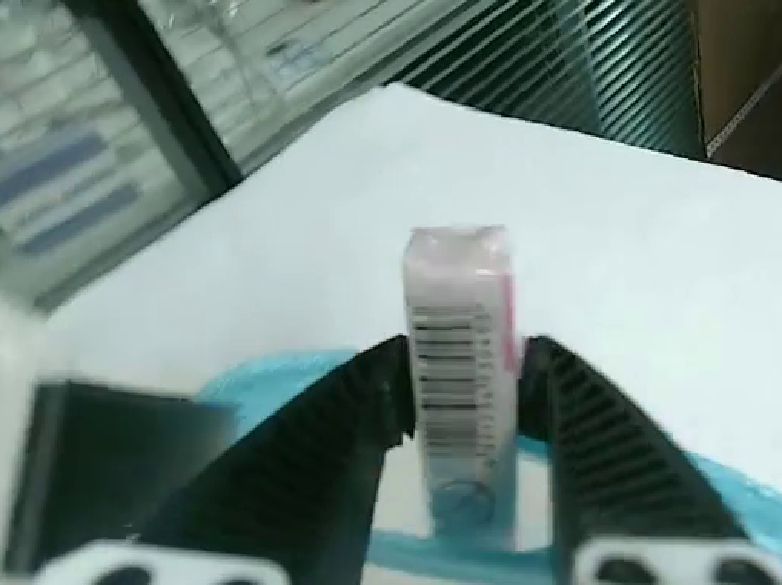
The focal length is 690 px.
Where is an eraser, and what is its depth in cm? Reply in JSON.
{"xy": [457, 335], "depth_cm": 12.1}
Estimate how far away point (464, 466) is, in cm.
13.6
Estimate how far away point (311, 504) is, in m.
0.09
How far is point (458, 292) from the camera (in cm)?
11.7
